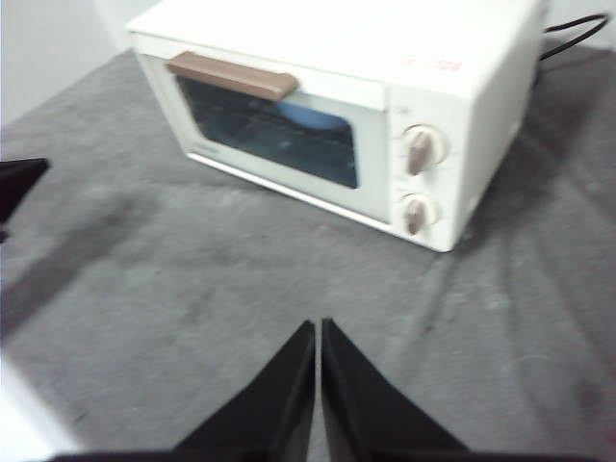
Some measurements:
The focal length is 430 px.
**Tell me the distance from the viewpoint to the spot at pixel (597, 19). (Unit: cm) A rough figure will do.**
59 centimeters

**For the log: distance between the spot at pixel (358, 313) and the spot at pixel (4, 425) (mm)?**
348 millimeters

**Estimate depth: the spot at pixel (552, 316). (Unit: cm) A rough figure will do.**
39 centimeters

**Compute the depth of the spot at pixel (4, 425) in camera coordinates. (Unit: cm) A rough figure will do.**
40 centimeters

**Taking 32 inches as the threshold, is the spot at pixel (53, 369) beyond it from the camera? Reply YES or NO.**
NO

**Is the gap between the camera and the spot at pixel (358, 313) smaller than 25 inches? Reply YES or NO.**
YES

